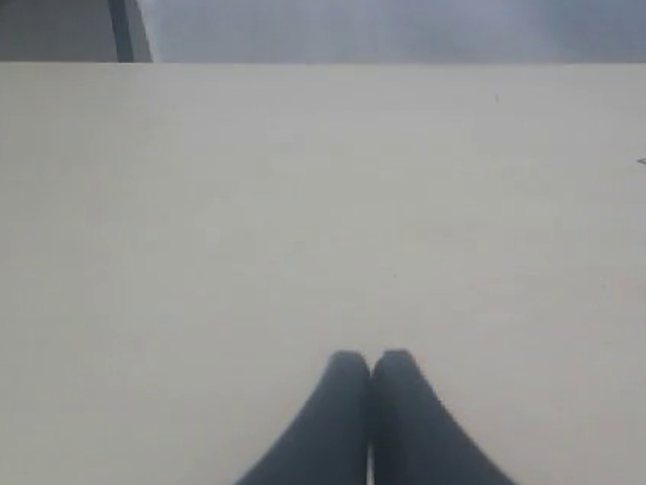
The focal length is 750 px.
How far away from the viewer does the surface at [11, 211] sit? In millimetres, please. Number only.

472

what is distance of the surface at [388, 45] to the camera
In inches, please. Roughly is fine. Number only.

41

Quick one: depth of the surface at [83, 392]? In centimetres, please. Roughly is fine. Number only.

35

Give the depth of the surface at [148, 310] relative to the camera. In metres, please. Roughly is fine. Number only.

0.40

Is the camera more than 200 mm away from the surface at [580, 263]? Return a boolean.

True

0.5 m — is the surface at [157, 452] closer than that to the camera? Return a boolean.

True

